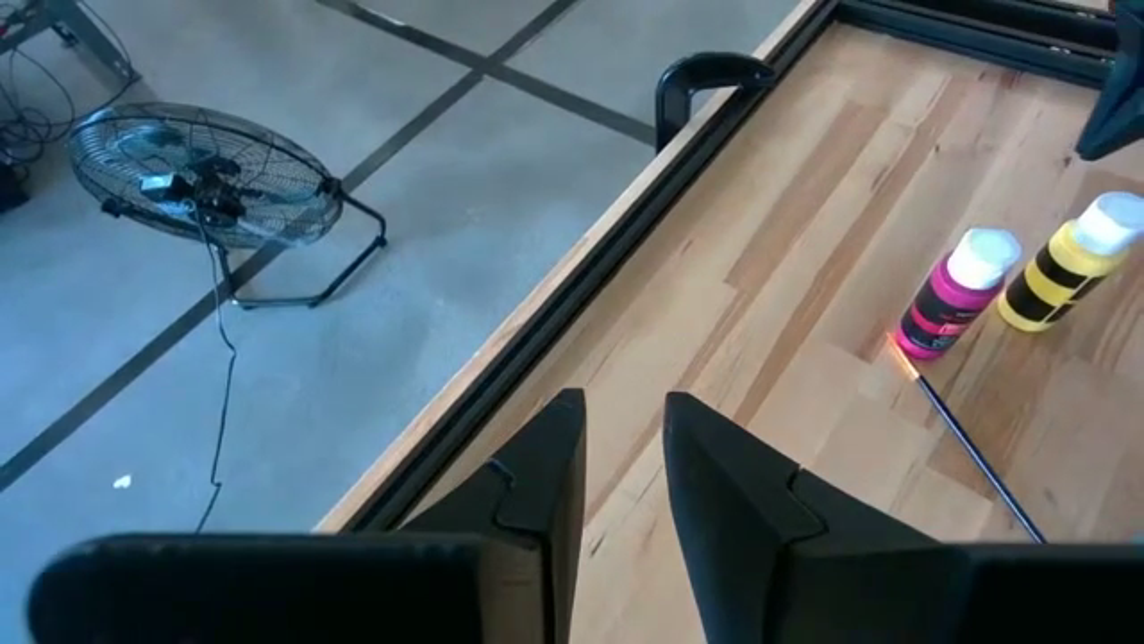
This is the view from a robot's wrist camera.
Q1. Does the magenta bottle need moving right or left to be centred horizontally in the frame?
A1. left

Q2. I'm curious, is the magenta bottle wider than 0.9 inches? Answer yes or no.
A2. yes

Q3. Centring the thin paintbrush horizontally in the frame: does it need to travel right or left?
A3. left

